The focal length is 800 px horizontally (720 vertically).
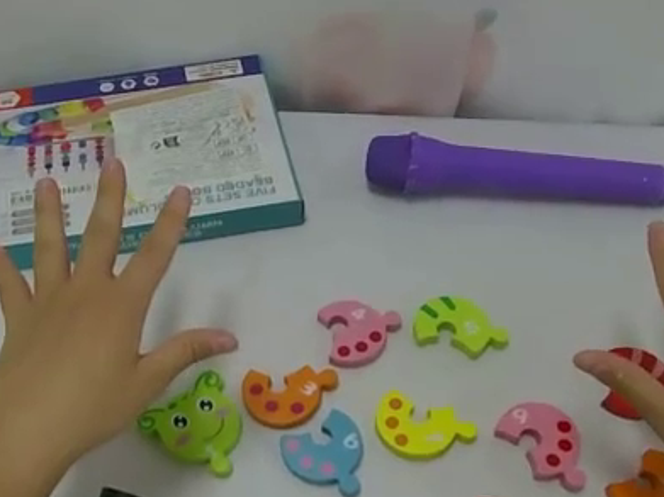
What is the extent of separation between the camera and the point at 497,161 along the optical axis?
59.1 centimetres

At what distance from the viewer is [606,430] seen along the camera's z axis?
1.655 ft

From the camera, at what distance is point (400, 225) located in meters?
0.587

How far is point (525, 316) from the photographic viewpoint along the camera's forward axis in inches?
21.83

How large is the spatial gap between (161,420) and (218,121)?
255mm

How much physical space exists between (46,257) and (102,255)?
0.094 feet

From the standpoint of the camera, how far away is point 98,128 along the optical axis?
0.605 m

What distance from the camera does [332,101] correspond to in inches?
26.77

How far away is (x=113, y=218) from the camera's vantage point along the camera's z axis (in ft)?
1.332

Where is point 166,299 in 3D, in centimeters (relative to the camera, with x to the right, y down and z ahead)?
(-11.9, 4.0, 56.3)

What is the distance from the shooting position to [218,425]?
492mm

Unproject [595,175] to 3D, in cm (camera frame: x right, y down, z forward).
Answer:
(19.1, -5.9, 59.2)

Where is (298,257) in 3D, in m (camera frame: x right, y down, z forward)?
(-0.025, 0.007, 0.577)

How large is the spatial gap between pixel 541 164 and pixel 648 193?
0.082m

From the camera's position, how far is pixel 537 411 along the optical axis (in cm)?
50.8

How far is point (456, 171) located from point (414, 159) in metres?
0.032
